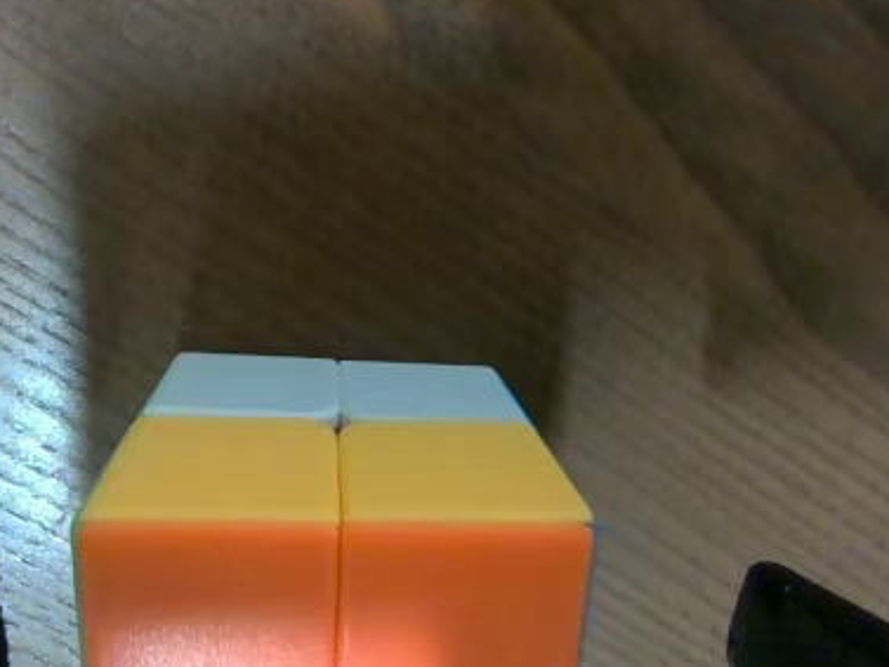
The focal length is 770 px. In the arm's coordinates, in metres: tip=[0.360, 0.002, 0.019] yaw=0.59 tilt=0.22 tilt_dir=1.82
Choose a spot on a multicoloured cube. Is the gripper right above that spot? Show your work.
Multicoloured cube: pixel (333, 524)
Going straight down, the gripper lands at: (350, 604)
Error right in the image ≈ -0.003 m
Error up in the image ≈ 0.021 m
Image right, in the arm's axes = (cos(yaw), sin(yaw)) = (cos(0.59), sin(0.59)) = (0.831, 0.556)
Image up, in the arm's axes = (-sin(yaw), cos(yaw)) = (-0.556, 0.831)
Move = error right × image right + error up × image up = -0.003 × (0.831, 0.556) + 0.021 × (-0.556, 0.831) = (-0.014, 0.016) m
New position = tip + move = (0.360, 0.002) + (-0.014, 0.016) = (0.346, 0.018) m
Distance to move = √((-0.014)² + 0.016²) = 0.021 m
Lined up (within 0.02 m)? 0.021 ≥ 0.02, so no
